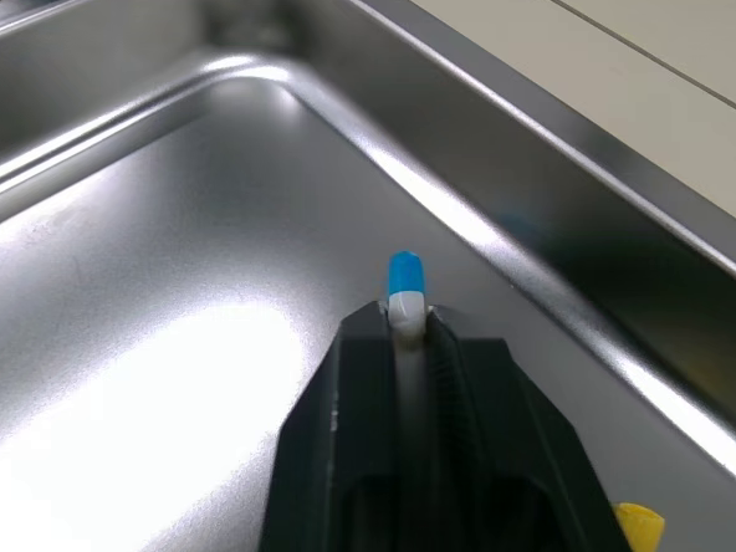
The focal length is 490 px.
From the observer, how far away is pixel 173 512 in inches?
3.36

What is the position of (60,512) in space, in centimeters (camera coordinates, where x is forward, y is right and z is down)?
(8.5, -5.5, 4.2)

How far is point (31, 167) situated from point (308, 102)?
73mm

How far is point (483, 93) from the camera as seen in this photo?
0.106 metres

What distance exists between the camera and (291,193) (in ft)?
0.399

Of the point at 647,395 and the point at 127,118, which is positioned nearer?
the point at 647,395

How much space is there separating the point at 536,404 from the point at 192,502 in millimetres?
62

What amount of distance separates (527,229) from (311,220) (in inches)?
1.98

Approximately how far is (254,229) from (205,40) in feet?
0.209

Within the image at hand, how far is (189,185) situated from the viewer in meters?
0.122

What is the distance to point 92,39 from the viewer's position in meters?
0.124

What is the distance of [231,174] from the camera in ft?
0.406

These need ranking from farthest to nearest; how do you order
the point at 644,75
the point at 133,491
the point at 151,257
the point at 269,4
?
1. the point at 644,75
2. the point at 269,4
3. the point at 151,257
4. the point at 133,491

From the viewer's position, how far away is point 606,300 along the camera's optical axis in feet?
0.333

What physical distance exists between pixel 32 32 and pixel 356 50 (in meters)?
0.077

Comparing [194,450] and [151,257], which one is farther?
[151,257]

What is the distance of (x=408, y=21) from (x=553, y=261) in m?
0.067

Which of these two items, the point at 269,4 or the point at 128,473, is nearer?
the point at 128,473

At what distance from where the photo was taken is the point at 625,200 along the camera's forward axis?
9.3 centimetres

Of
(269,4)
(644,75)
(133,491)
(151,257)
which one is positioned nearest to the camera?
(133,491)

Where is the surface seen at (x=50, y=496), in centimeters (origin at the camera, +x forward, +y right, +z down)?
(8.6, -5.7, 4.0)

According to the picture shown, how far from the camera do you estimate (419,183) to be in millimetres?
123

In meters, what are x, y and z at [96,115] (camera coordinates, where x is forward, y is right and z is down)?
(0.130, -0.073, -0.043)
